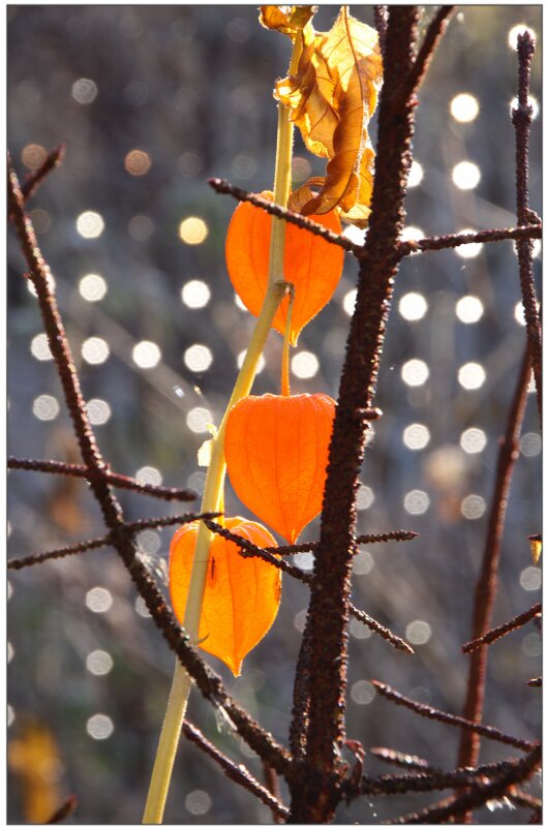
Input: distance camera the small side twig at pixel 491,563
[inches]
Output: about 22.4 in
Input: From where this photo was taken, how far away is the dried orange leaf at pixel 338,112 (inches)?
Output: about 17.6 in
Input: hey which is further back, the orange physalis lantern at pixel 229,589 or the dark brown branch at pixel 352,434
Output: the orange physalis lantern
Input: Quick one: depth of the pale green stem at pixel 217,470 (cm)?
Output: about 44.3 cm
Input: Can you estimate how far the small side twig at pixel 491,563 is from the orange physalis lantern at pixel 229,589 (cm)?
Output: about 15.8 cm
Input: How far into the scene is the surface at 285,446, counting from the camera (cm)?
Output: about 44.2 cm
